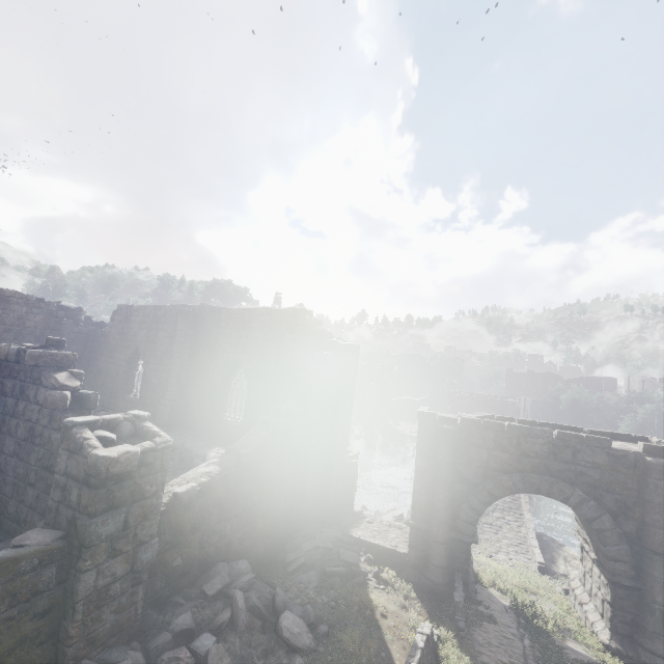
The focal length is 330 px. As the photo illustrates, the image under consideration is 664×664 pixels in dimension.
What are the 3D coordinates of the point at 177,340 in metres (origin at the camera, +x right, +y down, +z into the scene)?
(-8.69, 0.50, 18.72)

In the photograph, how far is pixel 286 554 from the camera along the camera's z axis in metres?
10.8

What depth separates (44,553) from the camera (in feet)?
16.9

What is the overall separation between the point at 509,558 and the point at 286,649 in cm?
1402

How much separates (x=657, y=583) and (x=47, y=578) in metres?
14.0

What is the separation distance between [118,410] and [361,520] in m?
16.8

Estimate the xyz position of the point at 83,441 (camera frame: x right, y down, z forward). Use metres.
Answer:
(-4.40, 1.94, 5.88)

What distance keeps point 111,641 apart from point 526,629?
405 inches

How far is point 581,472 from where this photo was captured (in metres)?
9.95

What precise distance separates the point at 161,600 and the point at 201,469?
8.72 feet

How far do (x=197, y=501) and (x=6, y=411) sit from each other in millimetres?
4962

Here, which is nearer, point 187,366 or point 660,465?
point 660,465

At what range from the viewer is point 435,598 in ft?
34.3

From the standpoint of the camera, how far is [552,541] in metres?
18.3

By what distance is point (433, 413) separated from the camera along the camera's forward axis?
1163 cm

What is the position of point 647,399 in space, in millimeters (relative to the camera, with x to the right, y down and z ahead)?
(38895, 8367, 40875)

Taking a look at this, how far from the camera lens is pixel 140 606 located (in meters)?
6.37

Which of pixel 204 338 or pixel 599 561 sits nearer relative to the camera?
pixel 599 561

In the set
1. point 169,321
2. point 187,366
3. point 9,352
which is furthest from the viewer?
point 169,321

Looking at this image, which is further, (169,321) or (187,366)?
(169,321)

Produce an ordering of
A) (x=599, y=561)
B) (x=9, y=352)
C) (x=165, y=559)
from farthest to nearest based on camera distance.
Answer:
1. (x=599, y=561)
2. (x=9, y=352)
3. (x=165, y=559)

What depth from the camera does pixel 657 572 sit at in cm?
888

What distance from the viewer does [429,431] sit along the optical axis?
38.0ft
